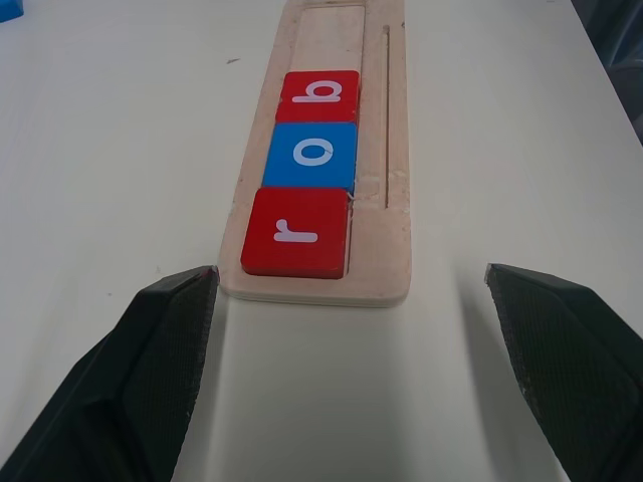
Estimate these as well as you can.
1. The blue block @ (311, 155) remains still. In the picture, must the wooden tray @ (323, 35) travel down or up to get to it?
down
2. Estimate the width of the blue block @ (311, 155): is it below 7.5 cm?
Yep.
